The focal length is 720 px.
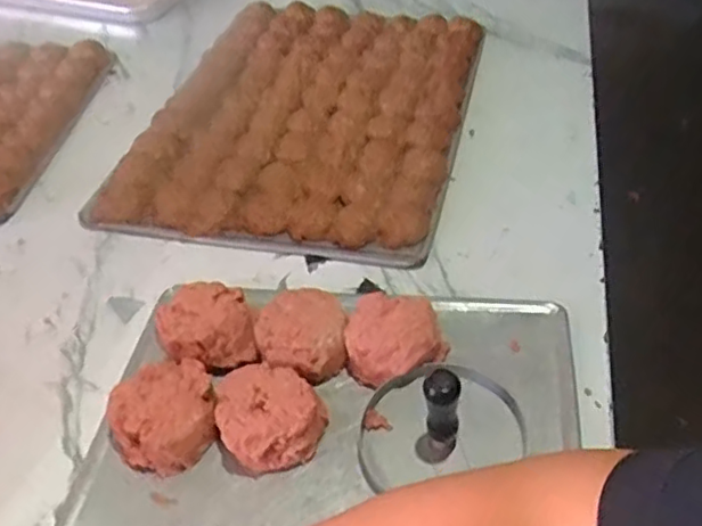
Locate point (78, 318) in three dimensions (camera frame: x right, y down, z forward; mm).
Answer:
(-223, 45, 605)

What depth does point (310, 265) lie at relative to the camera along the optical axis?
24.73 inches

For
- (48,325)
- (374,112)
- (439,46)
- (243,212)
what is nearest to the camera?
(48,325)

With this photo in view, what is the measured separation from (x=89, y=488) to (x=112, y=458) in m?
0.025

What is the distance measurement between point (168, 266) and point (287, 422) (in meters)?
0.221

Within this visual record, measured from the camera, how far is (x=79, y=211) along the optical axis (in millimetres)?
688

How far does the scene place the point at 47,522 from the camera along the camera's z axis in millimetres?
480

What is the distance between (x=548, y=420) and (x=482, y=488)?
211 mm

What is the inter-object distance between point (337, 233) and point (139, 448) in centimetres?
24.9

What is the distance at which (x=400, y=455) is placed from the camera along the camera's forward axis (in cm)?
47.8

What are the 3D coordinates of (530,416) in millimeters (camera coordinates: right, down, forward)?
(125, 107, 496)

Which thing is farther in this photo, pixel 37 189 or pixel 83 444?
pixel 37 189

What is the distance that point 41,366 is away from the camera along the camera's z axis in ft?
1.874

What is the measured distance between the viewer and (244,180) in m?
0.689

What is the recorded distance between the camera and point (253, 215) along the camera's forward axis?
66.1 centimetres

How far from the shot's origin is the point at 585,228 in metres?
0.623

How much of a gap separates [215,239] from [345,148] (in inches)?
6.22

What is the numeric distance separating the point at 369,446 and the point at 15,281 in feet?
1.169

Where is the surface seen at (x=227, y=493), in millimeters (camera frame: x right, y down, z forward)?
(-81, 151, 479)

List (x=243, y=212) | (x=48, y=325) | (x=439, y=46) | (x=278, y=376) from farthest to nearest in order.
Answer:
(x=439, y=46) → (x=243, y=212) → (x=48, y=325) → (x=278, y=376)

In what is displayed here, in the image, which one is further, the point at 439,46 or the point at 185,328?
the point at 439,46

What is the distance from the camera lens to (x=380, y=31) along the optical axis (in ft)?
2.899
